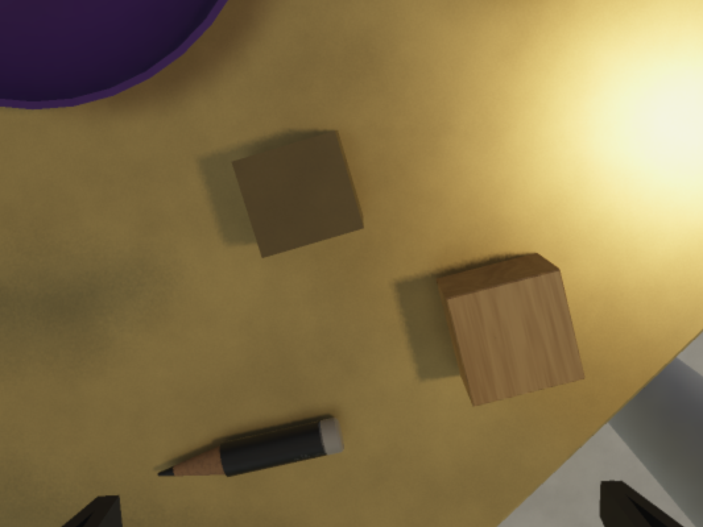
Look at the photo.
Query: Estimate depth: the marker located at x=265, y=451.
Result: About 39.7 cm.
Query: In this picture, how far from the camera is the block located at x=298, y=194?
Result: About 34.7 cm.
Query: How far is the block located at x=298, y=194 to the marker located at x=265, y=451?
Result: About 12.3 cm.
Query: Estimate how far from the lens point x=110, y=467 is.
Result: About 41.6 cm.
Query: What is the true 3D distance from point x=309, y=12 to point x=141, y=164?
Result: About 9.9 cm.
